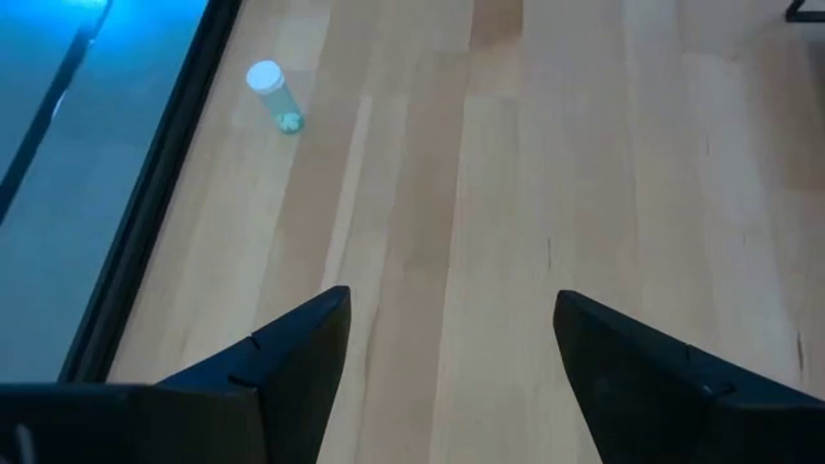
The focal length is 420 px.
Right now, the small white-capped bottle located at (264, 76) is 28 centimeters from the gripper tips.
